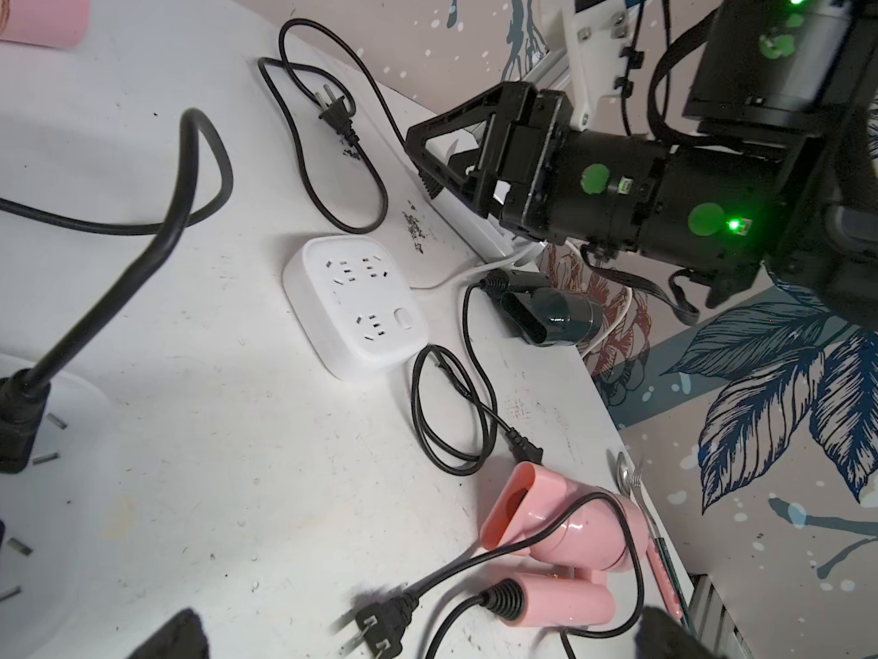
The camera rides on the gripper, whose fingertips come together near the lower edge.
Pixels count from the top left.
How far ahead along the tool axis is the white power strip at <351, 298> from the TCP?
=> Roughly 23.7 centimetres.
How far away is the black plug at <382, 621> from the hand's fingertips?
=> Around 16.1 centimetres, I'd say.
teleop check: sideways distance from claw to the white power strip at <351, 298>?
=> Roughly 4.6 centimetres to the left for the white power strip at <351, 298>.
